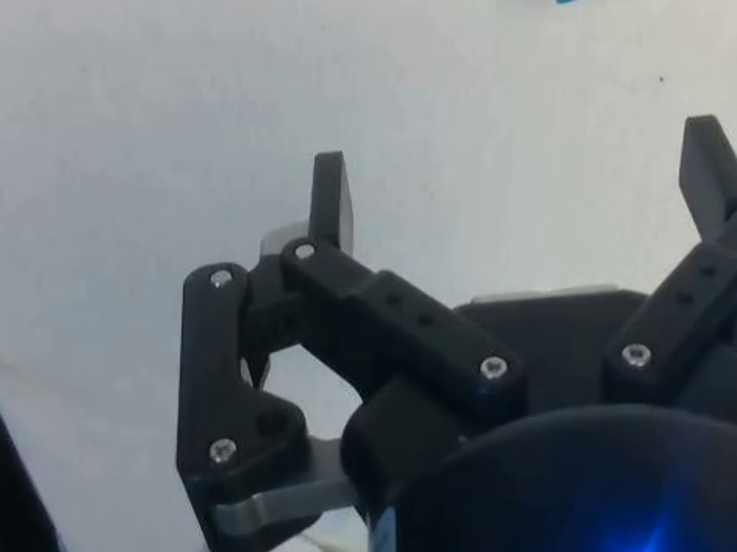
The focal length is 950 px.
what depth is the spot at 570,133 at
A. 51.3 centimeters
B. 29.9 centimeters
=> A. 51.3 centimeters
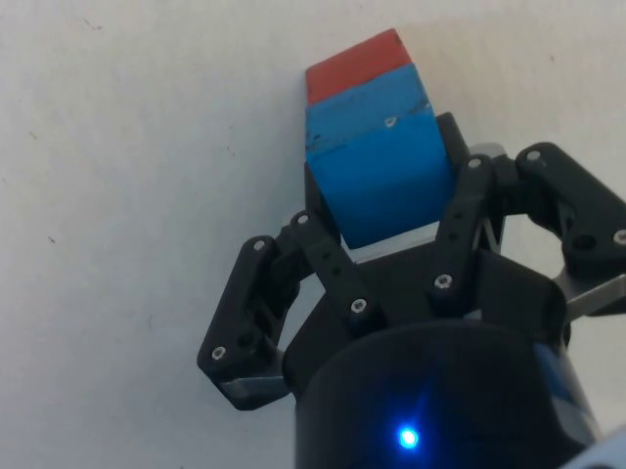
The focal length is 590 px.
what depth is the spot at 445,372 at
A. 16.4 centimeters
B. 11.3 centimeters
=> B. 11.3 centimeters
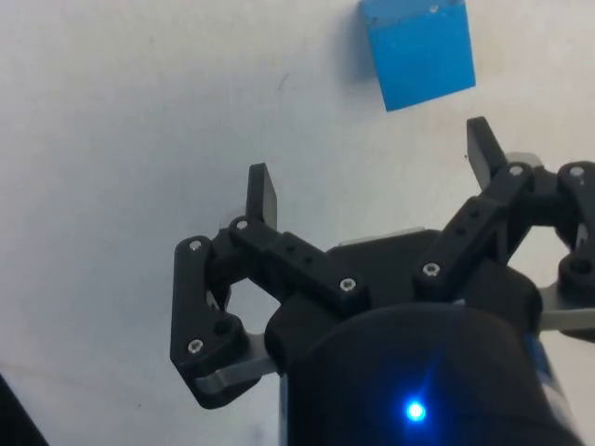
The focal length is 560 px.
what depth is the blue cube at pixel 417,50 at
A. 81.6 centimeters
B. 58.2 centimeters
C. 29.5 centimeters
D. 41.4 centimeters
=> C. 29.5 centimeters
